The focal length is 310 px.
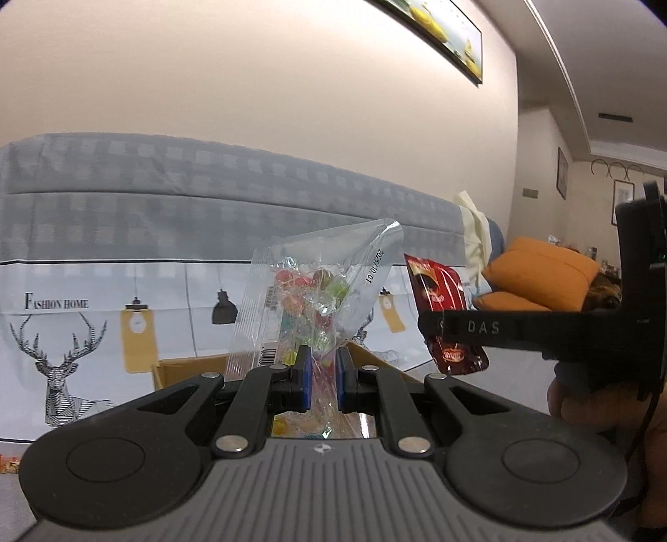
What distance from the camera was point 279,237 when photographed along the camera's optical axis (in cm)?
66.1

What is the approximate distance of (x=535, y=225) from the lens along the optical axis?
2569 millimetres

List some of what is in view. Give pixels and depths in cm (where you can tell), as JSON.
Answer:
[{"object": "open cardboard box", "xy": [187, 367], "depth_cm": 31.8}, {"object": "small wrapped snack", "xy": [8, 463]}]

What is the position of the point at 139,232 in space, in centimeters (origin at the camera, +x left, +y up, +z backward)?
(33.5, 8.4, -48.0)

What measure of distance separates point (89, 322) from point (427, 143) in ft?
4.098

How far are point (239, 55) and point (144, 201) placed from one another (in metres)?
0.501

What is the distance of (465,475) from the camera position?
46mm

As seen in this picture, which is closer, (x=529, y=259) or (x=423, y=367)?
(x=423, y=367)

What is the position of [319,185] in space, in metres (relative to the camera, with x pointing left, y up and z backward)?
(0.017, 0.227, -0.730)

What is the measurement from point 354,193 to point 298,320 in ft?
2.276

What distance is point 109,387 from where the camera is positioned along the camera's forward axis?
0.363 metres

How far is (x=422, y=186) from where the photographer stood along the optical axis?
1.144m

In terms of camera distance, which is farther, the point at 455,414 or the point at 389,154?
the point at 389,154

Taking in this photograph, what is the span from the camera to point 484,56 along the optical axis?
1343 mm

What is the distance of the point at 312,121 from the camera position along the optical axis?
0.825 meters

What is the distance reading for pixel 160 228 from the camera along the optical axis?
0.505 m

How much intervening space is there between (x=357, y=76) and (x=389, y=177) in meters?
0.379

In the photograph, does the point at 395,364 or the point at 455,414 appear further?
the point at 395,364
